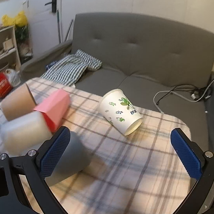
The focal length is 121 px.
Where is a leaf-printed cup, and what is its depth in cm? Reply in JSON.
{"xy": [121, 111], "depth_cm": 22.8}
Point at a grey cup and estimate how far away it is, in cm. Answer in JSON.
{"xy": [71, 157], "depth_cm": 14.1}
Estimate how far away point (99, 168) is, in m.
0.18
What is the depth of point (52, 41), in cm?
122.6
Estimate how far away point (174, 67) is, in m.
0.73
